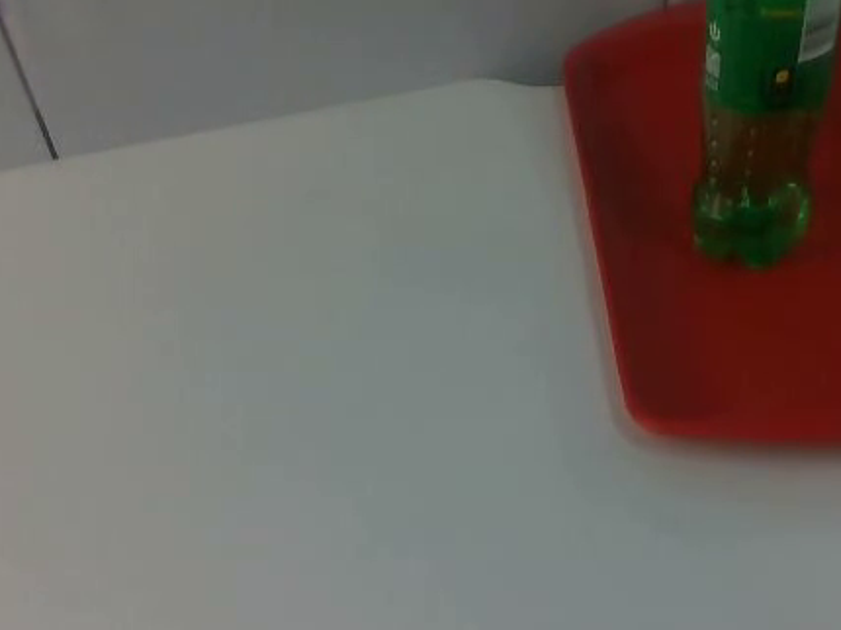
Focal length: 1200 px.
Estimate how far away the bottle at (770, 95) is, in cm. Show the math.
True span ≈ 5.5 cm
Edge pixels: (705, 86), (823, 104)
Apparent span = sqrt((823 - 705)^2 + (104 - 86)^2) = 119 px
Depth = focal length * true span / apparent span = 1200 * 5.5 / 119 = 55.5 cm
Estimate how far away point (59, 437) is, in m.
0.574
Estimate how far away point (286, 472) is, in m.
0.551
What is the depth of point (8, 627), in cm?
50.0
